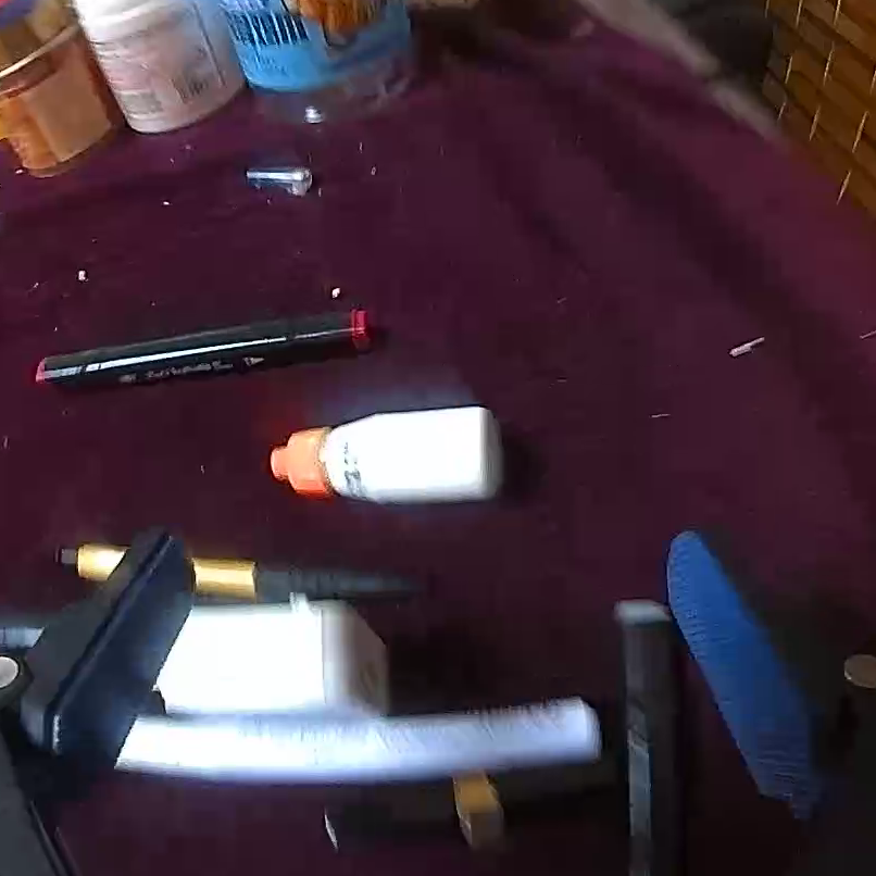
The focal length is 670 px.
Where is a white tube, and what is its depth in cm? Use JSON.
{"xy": [483, 741], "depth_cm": 14.4}
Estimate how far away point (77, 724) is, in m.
0.064
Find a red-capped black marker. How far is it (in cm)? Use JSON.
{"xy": [332, 335], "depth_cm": 23.8}
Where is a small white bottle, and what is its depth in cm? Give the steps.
Location: (398, 458)
Endpoints: (382, 414), (389, 502)
Size in pixels = √((389 - 382)² + (502 - 414)²) = 88 px
Physical size ≈ 2.6 cm
Distance from the camera = focal length · physical size / size in pixels = 670 · 2.6 / 88 = 19.8 cm
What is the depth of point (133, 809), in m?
0.151
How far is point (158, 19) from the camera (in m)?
0.321
